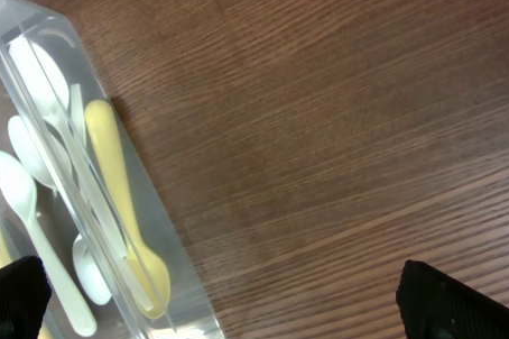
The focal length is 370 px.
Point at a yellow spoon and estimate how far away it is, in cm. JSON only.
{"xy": [102, 126], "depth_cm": 24.8}
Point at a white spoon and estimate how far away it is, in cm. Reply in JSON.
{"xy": [15, 181], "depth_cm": 26.8}
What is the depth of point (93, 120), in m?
0.249
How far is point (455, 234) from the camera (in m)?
0.228
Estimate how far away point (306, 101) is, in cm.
23.5
